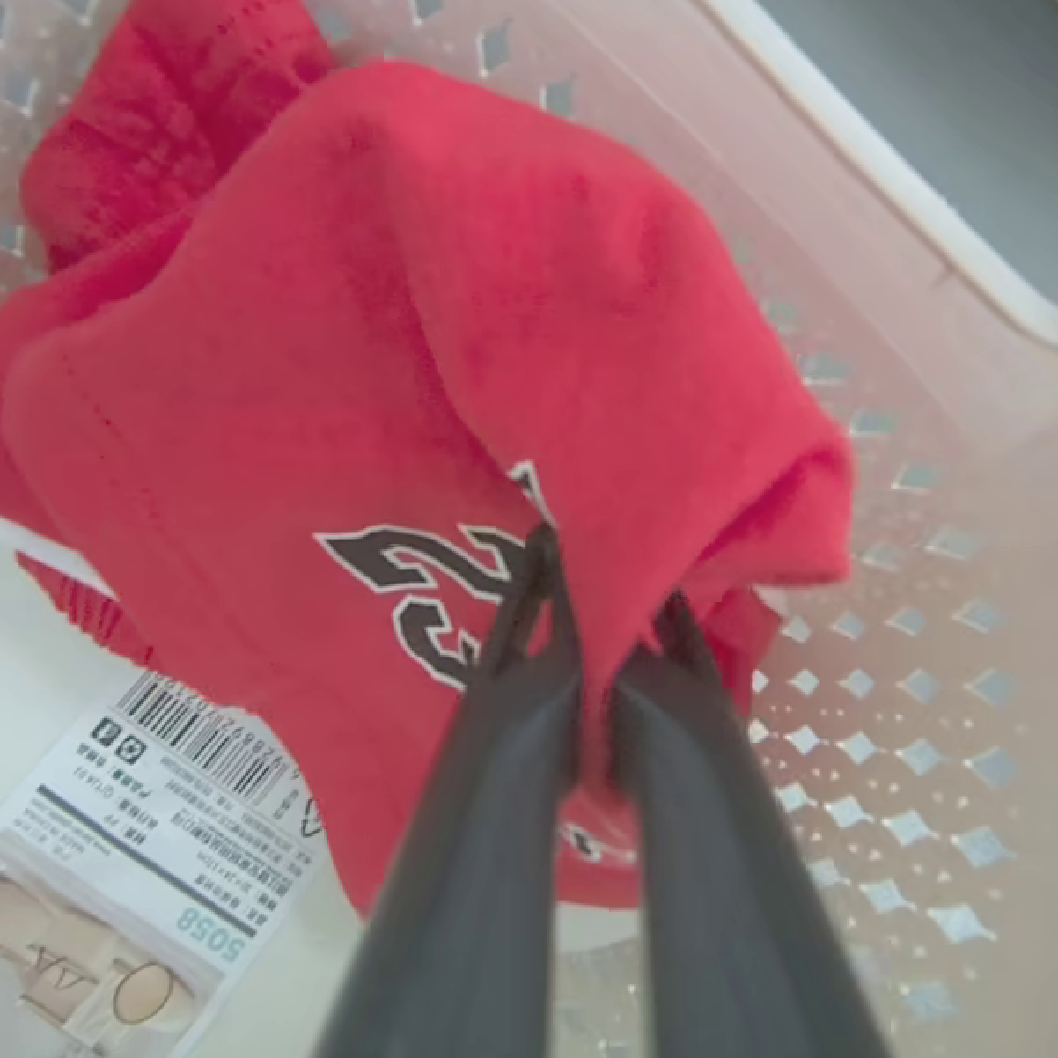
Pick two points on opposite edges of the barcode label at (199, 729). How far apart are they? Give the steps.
Physical size ~ 3.8 cm
Opposite edges: (136, 685), (276, 782)
Apparent size = sqrt((276 - 136)**2 + (782 - 685)**2) = 170 px
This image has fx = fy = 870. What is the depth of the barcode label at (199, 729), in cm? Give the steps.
Distance from the camera = focal length * physical size / apparent size = 870 * 3.8 / 170 = 19.4 cm
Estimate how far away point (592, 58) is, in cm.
11.4
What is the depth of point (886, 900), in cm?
13.3
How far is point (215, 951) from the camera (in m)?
0.183
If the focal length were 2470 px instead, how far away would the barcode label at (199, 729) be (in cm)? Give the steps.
Distance from the camera = focal length * physical size / apparent size = 2470 * 3.8 / 170 = 55.2 cm
